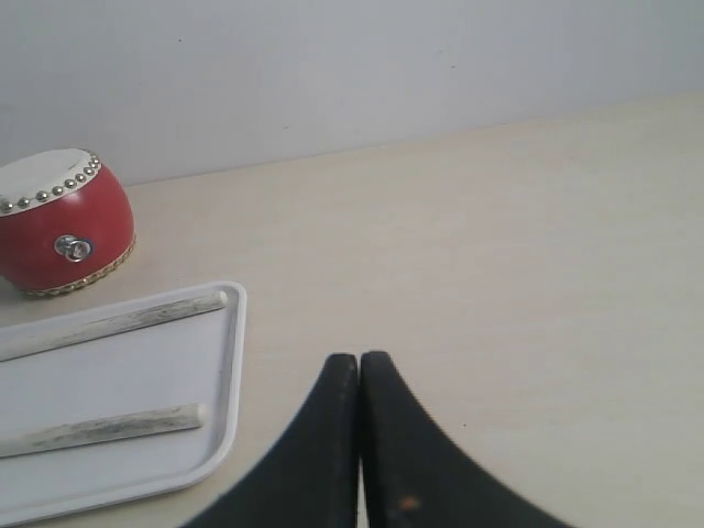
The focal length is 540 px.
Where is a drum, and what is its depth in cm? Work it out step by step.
Location: (64, 227)
Edge pixels: (67, 149), (67, 292)
Size in pixels = 292 - 149 = 143 px
Actual size ≈ 13.9 cm
Depth = focal length × actual size / size in pixels = 540 × 13.9 / 143 = 52.5 cm
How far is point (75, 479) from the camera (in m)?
0.334
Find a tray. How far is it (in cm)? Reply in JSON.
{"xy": [227, 364], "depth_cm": 38.9}
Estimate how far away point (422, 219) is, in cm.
50.8
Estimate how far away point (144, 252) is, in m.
0.552
